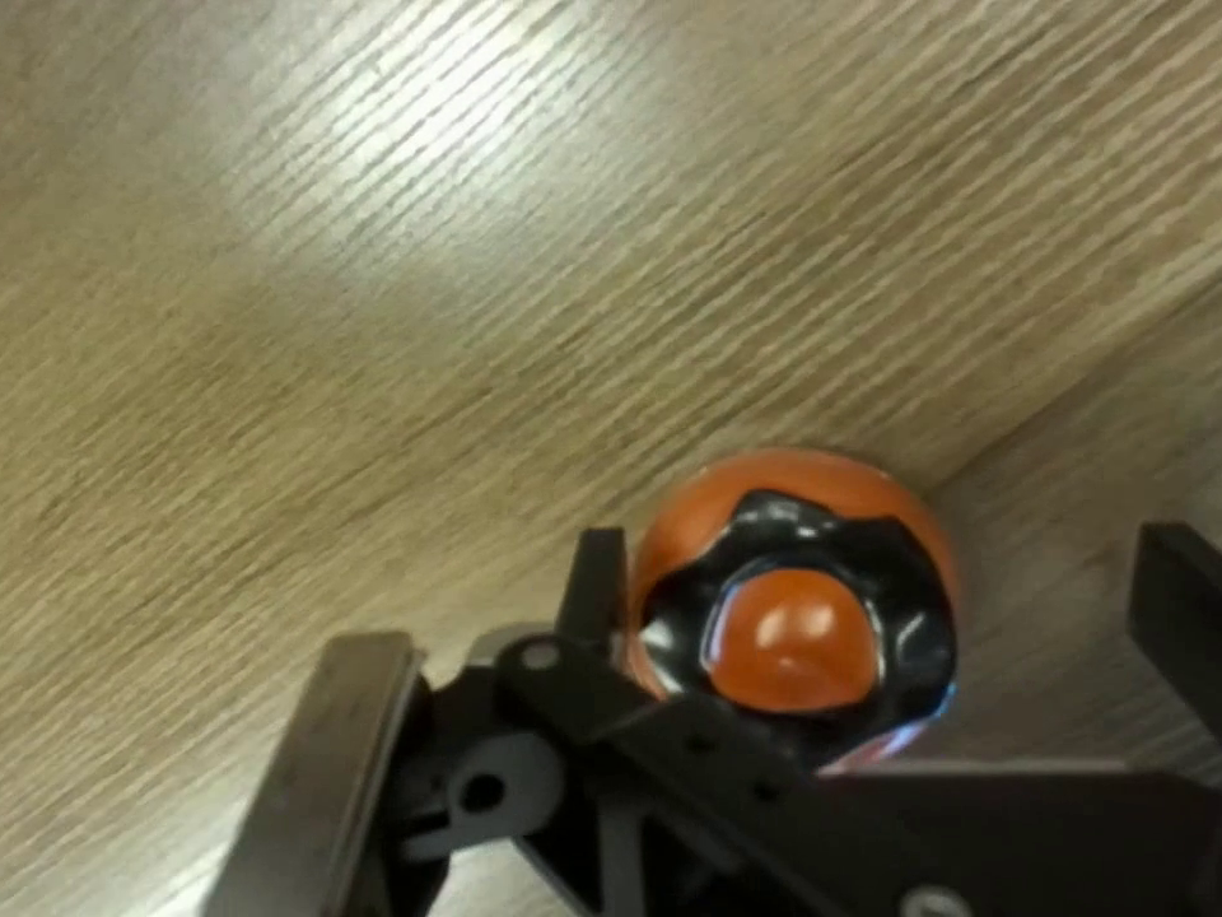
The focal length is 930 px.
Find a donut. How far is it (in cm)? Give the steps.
Location: (793, 638)
Edges: (649, 525), (955, 671)
Apparent size = √((955 − 649)² + (671 − 525)²) = 339 px
Physical size ≈ 5.5 cm
Depth = focal length × physical size ÷ apparent size = 930 × 5.5 ÷ 339 = 15.1 cm
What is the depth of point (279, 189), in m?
0.185
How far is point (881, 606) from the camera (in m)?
0.147
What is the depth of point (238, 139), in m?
0.184
